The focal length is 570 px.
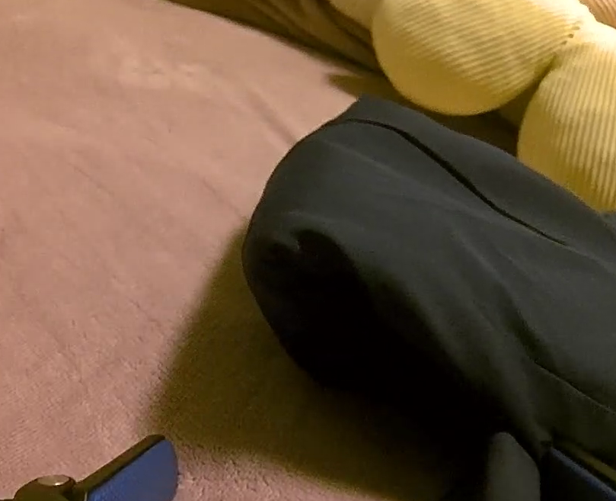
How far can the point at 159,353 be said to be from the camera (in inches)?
6.69

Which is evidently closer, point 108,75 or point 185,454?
point 185,454

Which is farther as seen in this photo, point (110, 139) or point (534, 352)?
point (110, 139)

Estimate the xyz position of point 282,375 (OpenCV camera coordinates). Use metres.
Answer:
(-0.009, 0.040, 0.180)

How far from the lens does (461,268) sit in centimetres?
14.9

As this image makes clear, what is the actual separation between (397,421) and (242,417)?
2.03 inches

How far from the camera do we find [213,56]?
1.575ft

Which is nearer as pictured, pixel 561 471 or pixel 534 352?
pixel 561 471

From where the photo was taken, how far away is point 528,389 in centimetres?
13.8

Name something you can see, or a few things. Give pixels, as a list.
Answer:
- jacket (509, 280)

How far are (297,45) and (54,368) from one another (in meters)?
0.56

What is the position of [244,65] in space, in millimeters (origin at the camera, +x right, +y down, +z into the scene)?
(-58, -164, 484)

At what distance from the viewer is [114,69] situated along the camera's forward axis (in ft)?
1.24

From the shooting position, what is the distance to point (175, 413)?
15.2 cm

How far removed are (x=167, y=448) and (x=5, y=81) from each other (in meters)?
0.28

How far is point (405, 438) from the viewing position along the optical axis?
169 mm

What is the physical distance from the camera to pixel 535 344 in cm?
14.1

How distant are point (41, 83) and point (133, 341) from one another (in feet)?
0.76
